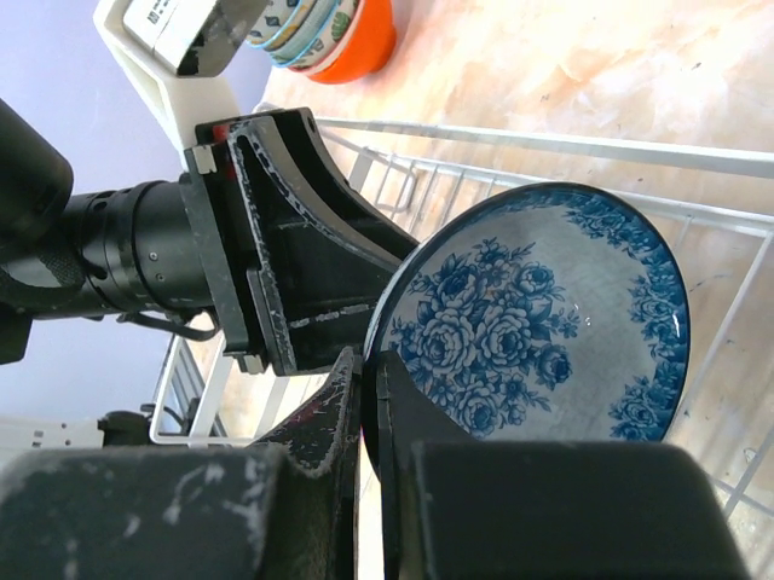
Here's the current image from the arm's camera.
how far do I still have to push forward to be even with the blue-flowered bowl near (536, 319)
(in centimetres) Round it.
2 cm
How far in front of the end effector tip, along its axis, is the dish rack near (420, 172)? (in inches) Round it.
10 in
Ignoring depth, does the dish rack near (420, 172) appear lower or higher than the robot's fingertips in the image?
Higher
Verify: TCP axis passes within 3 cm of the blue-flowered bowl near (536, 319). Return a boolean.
False
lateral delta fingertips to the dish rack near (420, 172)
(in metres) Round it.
0.03 m to the right
